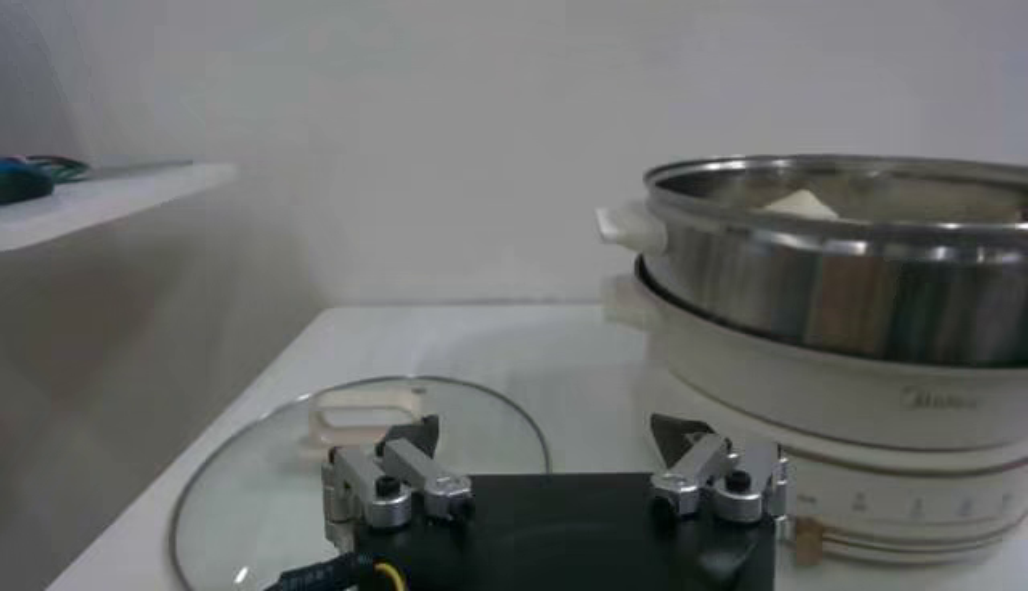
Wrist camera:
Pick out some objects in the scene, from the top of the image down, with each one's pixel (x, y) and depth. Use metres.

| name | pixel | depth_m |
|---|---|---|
| dark green object | [61, 169] | 0.554 |
| dark green object | [20, 182] | 0.415 |
| white shelf | [116, 195] | 0.441 |
| stainless steel steamer pot | [893, 259] | 0.255 |
| white electric cooker | [900, 484] | 0.295 |
| glass pot lid | [251, 513] | 0.384 |

